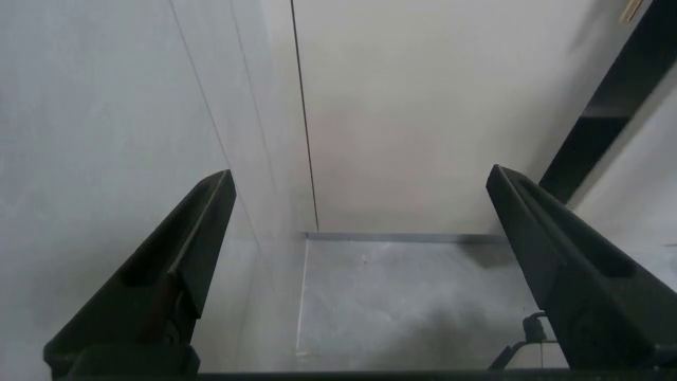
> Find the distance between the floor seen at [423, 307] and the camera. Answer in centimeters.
72.6 cm
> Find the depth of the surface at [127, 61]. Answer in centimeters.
15.1 cm
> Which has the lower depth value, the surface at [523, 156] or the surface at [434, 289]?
the surface at [523, 156]
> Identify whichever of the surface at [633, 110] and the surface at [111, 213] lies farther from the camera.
the surface at [633, 110]
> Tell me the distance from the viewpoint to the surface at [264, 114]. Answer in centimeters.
38.7 cm
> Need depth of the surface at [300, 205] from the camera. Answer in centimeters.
66.1 cm
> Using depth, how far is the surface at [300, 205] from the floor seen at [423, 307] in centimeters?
33.9 cm
